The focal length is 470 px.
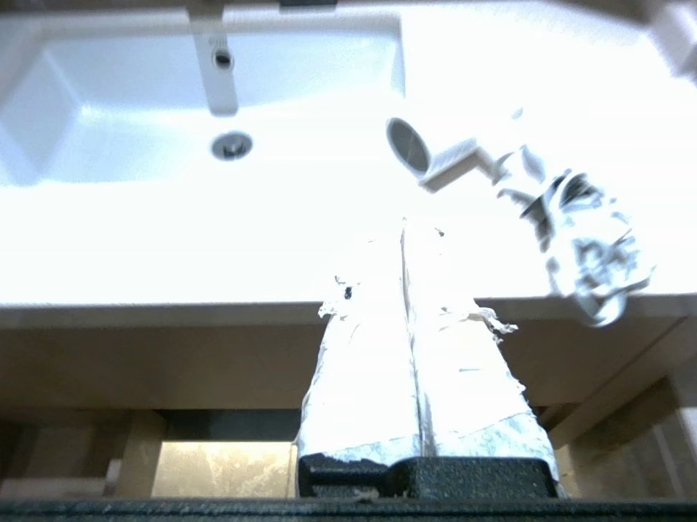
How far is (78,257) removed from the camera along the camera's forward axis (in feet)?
1.257

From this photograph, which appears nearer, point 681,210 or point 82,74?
point 681,210

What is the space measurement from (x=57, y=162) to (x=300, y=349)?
0.436m

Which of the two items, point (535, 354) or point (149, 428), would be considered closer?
point (535, 354)

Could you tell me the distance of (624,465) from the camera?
2.198 ft

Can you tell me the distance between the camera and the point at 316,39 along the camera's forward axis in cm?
59.1

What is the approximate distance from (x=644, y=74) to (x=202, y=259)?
0.482 m

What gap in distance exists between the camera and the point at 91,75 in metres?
0.637

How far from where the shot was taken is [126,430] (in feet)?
2.389

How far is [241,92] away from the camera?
651 millimetres

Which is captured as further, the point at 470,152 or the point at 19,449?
the point at 19,449

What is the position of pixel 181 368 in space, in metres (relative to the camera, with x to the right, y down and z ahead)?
(-0.172, 0.111, 0.485)

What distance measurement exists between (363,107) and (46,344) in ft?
1.547

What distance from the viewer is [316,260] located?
14.46 inches

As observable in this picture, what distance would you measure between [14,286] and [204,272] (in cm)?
15.0

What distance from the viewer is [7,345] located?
450 millimetres

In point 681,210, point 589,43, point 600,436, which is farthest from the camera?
point 600,436

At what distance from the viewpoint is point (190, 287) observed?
35.9cm

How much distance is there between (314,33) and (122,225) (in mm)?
348

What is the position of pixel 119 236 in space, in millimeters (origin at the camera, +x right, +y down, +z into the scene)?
(-191, -20, 394)

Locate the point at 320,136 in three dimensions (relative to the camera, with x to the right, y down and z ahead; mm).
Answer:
(-38, -170, 642)

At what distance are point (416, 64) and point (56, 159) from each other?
18.55 inches

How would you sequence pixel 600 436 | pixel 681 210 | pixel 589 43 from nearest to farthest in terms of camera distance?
pixel 681 210 → pixel 589 43 → pixel 600 436
